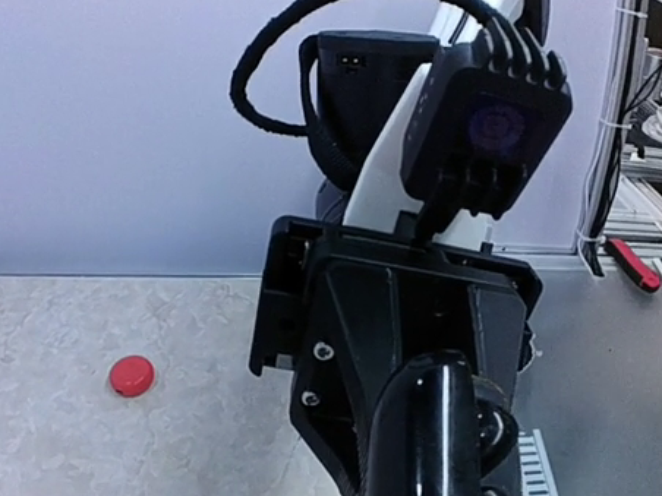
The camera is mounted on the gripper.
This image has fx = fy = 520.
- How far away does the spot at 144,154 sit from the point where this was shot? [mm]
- 673 millimeters
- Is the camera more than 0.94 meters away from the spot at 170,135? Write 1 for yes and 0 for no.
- 0
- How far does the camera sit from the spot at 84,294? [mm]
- 645 millimeters
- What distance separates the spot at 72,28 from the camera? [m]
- 0.580 meters
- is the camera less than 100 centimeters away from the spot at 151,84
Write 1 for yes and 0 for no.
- 1
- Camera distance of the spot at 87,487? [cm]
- 39.3 centimeters
